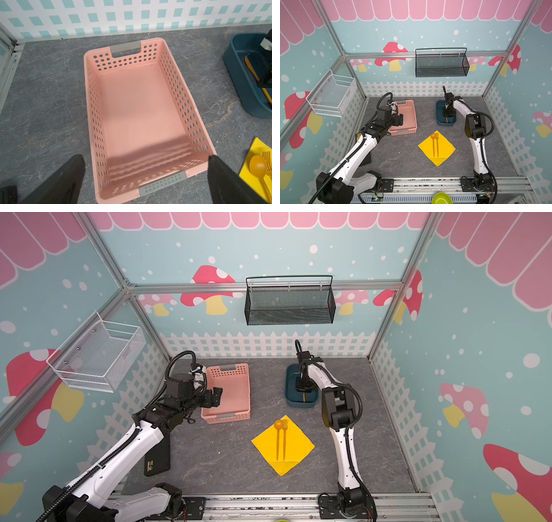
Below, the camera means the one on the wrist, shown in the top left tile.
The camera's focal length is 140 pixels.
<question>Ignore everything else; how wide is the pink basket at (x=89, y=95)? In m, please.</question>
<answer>0.213 meters.</answer>
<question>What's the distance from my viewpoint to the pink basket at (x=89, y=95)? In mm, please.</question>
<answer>286 millimeters.</answer>
